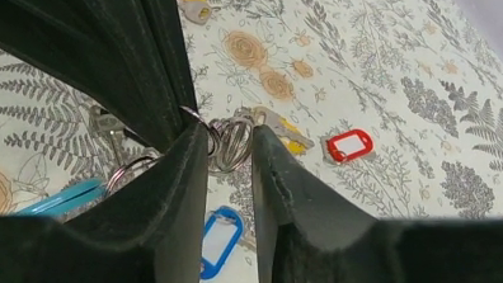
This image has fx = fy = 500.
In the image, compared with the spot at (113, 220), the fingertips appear higher.
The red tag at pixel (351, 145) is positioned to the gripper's right.
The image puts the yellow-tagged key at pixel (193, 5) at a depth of 16.7 inches.
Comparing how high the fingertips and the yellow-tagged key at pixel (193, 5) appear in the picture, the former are lower.
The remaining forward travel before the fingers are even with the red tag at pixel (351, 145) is 5.2 inches.
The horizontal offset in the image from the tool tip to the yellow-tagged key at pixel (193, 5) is 1.2 inches to the left.
